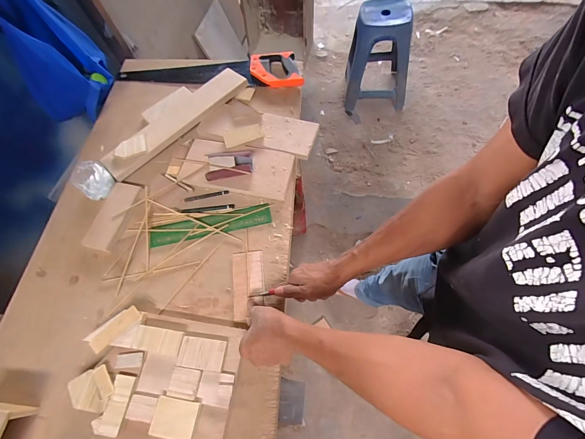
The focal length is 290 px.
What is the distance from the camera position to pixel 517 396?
206 mm

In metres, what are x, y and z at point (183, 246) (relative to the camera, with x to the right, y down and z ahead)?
(-0.222, 0.054, 0.597)

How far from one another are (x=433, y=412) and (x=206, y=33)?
5.977ft

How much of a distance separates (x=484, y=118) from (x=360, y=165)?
77.7 cm

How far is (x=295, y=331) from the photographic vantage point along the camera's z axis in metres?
0.39

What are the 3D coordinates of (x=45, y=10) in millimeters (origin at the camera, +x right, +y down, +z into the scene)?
(-569, -481, 675)

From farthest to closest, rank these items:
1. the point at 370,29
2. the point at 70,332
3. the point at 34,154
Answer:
the point at 370,29 → the point at 34,154 → the point at 70,332

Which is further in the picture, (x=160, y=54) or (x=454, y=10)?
(x=454, y=10)

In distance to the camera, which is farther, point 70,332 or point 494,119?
point 494,119

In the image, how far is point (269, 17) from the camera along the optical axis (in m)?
2.00

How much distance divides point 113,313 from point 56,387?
0.14 meters

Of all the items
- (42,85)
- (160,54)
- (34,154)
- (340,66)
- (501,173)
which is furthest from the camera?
(340,66)

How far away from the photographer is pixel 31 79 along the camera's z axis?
688 mm

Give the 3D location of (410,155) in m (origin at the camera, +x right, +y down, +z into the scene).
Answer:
(0.658, -0.356, 1.641)

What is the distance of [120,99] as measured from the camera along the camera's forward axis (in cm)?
79.4

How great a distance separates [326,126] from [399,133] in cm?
42.2

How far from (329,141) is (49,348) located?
150.4cm

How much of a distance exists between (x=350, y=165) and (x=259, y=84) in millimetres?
927

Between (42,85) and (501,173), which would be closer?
(501,173)

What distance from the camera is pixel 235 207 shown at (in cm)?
63.7

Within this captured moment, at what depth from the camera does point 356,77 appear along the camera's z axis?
161.7 cm

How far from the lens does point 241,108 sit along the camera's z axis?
28.72 inches

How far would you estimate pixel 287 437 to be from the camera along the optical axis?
1.07 meters
